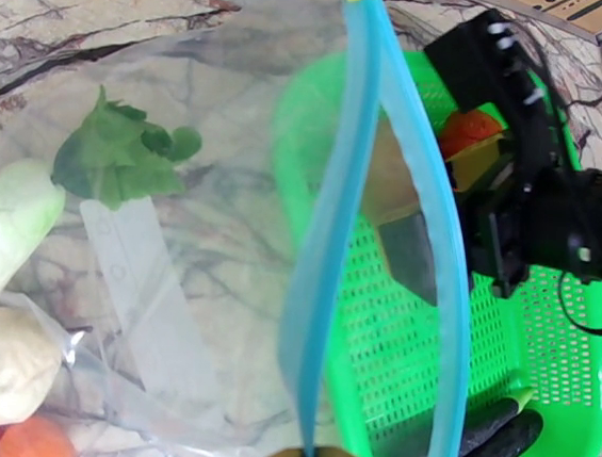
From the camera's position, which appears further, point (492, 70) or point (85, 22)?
point (85, 22)

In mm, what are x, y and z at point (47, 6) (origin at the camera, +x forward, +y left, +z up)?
(298, 219, 193)

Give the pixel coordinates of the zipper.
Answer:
[332,254]

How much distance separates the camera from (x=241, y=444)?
0.289 metres

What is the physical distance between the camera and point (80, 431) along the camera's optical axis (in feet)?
0.846

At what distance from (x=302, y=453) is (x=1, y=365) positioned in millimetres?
213

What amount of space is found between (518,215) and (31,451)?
321 millimetres

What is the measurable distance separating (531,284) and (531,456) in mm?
168

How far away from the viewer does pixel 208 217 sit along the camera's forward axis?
0.313 meters

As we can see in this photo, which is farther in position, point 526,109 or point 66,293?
point 66,293

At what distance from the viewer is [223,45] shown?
0.339m

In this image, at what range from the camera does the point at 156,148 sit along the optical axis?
1.012 feet

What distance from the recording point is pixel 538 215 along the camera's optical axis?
0.693ft

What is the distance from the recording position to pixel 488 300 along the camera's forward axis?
388mm

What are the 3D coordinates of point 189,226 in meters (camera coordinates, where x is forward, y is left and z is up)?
(0.307, 0.078, 0.002)

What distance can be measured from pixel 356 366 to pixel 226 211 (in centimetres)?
14.8

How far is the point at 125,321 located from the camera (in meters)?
0.281
